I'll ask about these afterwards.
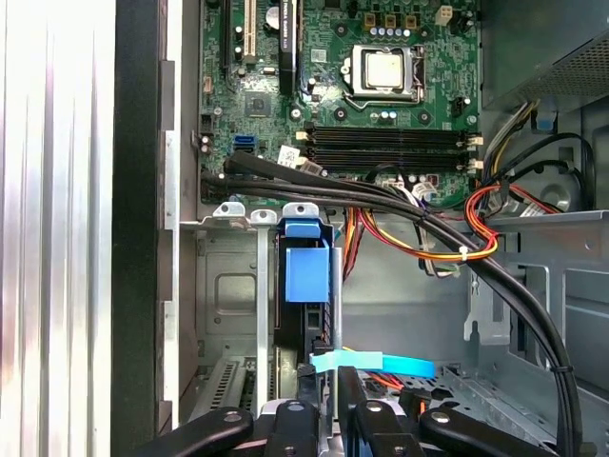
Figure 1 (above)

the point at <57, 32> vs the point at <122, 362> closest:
The point at <122, 362>
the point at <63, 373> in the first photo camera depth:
32.6 centimeters
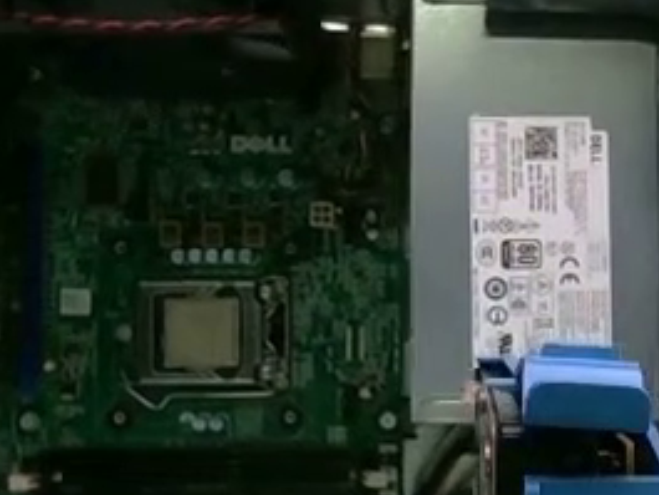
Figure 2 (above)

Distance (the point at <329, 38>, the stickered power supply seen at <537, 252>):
12.7 centimeters
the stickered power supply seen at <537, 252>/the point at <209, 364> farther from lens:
The point at <209, 364>
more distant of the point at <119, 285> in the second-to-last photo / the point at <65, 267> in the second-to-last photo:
The point at <65, 267> in the second-to-last photo
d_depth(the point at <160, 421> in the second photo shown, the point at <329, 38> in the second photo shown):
7.3 centimeters
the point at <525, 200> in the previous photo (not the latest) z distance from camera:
32.0 centimeters
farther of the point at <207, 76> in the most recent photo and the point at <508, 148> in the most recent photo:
The point at <207, 76> in the most recent photo
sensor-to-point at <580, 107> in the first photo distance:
34.0 centimeters
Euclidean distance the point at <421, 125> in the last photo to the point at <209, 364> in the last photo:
18.3 centimeters
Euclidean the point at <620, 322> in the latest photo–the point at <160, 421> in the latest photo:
23.1 centimeters
